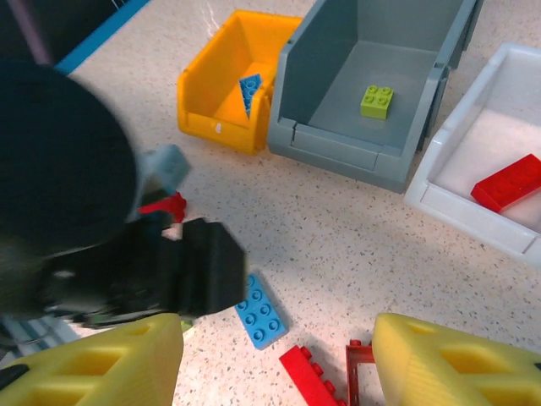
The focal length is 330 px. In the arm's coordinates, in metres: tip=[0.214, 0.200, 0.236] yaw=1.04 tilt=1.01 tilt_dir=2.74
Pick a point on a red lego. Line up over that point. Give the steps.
Red lego: pixel (517, 181)
Spot straight below the gripper: (330, 377)
Error right in the picture ≈ 0.191 m
Error up in the picture ≈ 0.156 m
Picture right, in the arm's axes = (cos(yaw), sin(yaw)) = (cos(1.04), sin(1.04)) = (0.506, 0.862)
Picture up, in the arm's axes = (-sin(yaw), cos(yaw)) = (-0.862, 0.506)
Move = error right × picture right + error up × picture up = 0.191 × (0.506, 0.862) + 0.156 × (-0.862, 0.506) = (-0.038, 0.244) m
New position = tip + move = (0.214, 0.200) + (-0.038, 0.244) = (0.176, 0.444) m
Distance to move = √((-0.038)² + 0.244²) = 0.247 m
Lined up before moving (within 0.02 m)? 0.247 ≥ 0.02, so no
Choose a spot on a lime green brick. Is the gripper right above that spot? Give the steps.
Lime green brick: pixel (376, 101)
Spot straight below the gripper: (330, 377)
Error right in the picture ≈ 0.085 m
Error up in the picture ≈ 0.289 m
Picture right, in the arm's axes = (cos(yaw), sin(yaw)) = (cos(1.04), sin(1.04)) = (0.506, 0.862)
Picture up, in the arm's axes = (-sin(yaw), cos(yaw)) = (-0.862, 0.506)
Move = error right × picture right + error up × picture up = 0.085 × (0.506, 0.862) + 0.289 × (-0.862, 0.506) = (-0.206, 0.220) m
New position = tip + move = (0.214, 0.200) + (-0.206, 0.220) = (0.008, 0.420) m
Distance to move = √((-0.206)² + 0.220²) = 0.301 m
Lined up (within 0.02 m)? 0.301 ≥ 0.02, so no
